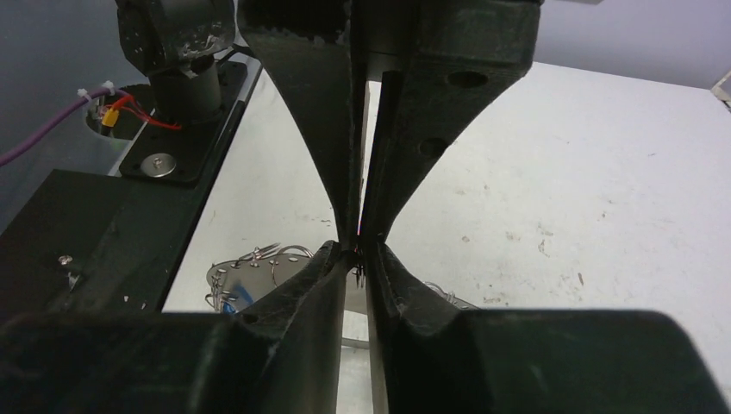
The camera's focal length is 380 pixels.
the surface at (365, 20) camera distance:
3in
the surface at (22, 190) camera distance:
12in
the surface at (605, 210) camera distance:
16in
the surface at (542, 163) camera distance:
17in
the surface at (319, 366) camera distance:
4in
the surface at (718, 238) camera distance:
16in
